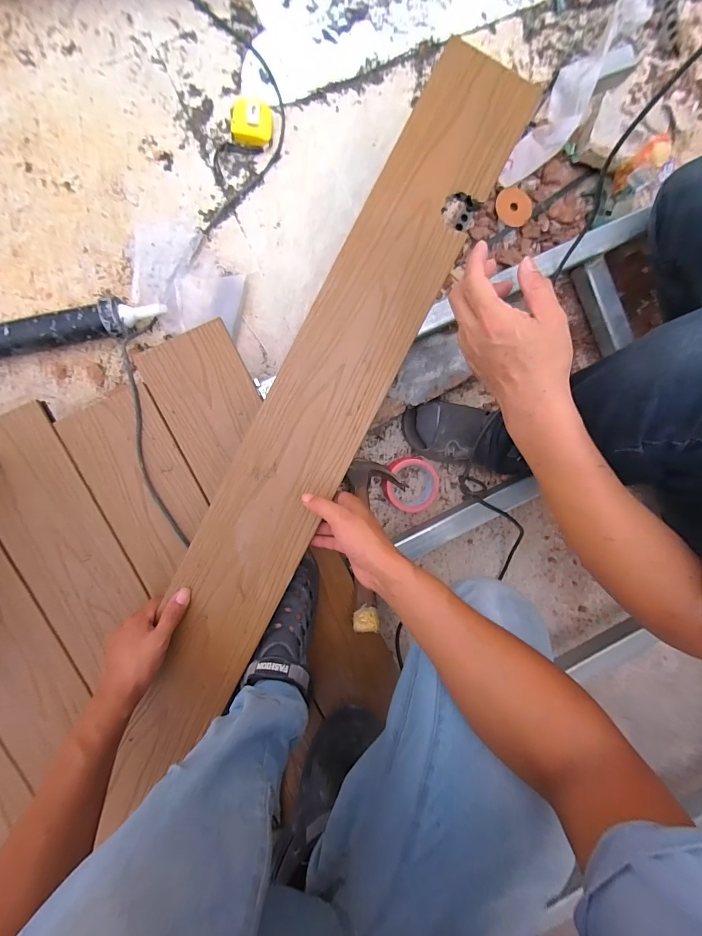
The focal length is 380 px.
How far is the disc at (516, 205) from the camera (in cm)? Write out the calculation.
Opposite edges: (514, 186), (514, 228)
True span: about 7.7 cm
Apparent span = 228 - 186 = 42 px
Distance from the camera = focal length * true span / apparent span = 380 * 7.7 / 42 = 69.7 cm
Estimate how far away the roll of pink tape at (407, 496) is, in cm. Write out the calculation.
Opposite edges: (382, 484), (439, 484)
True span: about 10.8 cm
Apparent span = 439 - 382 = 57 px
Distance from the camera = focal length * true span / apparent span = 380 * 10.8 / 57 = 72.0 cm
